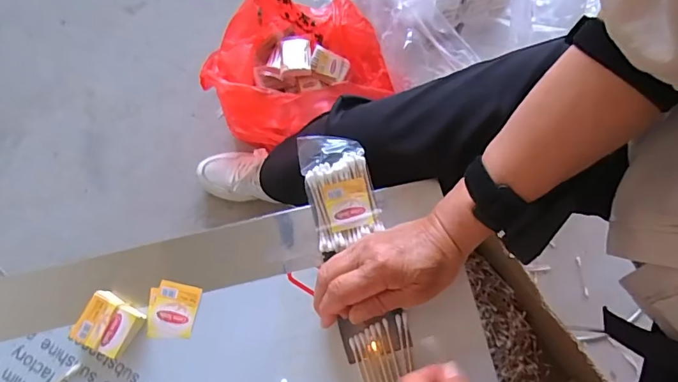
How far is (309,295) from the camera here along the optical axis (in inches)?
16.13

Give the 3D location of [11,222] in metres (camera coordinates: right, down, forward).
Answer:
(-0.653, 0.063, 0.899)

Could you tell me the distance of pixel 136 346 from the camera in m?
0.402

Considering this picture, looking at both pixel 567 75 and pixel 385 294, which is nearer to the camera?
pixel 567 75

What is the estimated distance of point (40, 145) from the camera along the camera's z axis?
0.934 metres

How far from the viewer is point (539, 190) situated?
0.342 m

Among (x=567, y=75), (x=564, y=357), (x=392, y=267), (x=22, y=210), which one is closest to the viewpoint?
(x=567, y=75)

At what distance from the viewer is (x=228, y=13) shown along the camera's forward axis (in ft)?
3.329

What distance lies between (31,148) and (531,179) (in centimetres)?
99.0

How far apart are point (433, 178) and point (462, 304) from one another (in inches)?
4.71

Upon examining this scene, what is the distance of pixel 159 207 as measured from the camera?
898 millimetres

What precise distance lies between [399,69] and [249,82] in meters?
0.264

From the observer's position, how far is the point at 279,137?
811 mm

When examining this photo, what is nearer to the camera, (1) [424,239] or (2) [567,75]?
(2) [567,75]

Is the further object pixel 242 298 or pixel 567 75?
pixel 242 298

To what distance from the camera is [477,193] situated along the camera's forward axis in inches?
13.91

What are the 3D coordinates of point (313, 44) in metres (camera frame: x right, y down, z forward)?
(-0.048, -0.280, 0.862)

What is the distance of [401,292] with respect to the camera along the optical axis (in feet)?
1.172

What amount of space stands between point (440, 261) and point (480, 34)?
68.4 cm

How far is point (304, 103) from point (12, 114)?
639 mm

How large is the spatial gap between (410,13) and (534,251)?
54.7 centimetres

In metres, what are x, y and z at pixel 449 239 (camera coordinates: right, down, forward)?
(0.090, 0.040, 0.368)

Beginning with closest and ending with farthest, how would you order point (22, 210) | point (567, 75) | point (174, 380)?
1. point (567, 75)
2. point (174, 380)
3. point (22, 210)
